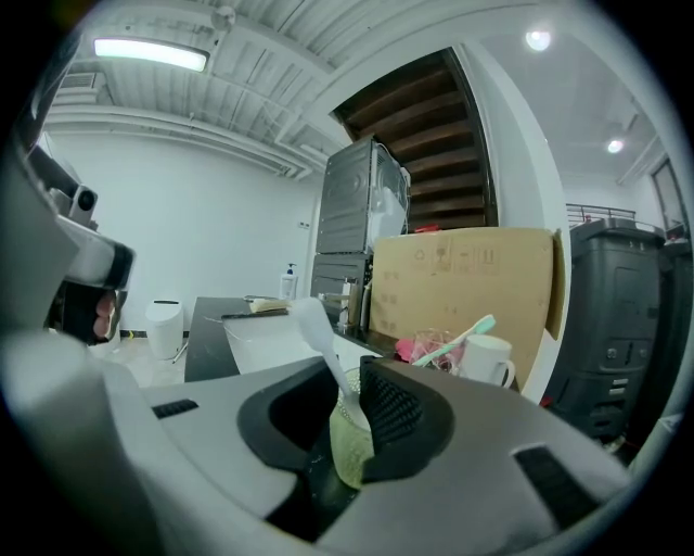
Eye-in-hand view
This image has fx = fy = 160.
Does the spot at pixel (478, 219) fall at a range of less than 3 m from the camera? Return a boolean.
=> true
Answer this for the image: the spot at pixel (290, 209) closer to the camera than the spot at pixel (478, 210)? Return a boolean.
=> false
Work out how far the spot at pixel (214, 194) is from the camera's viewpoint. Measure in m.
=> Its depth is about 1.71 m.
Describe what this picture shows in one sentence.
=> A wide-angle view from a gripper shows a white-walled indoor space with a cardboard box, a white mug and a toothbrush beyond the gripper.
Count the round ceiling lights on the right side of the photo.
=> Two
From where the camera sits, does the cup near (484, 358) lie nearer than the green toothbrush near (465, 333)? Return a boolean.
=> true
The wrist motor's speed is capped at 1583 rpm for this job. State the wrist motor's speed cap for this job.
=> 1583 rpm
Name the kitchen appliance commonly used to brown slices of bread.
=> A toaster
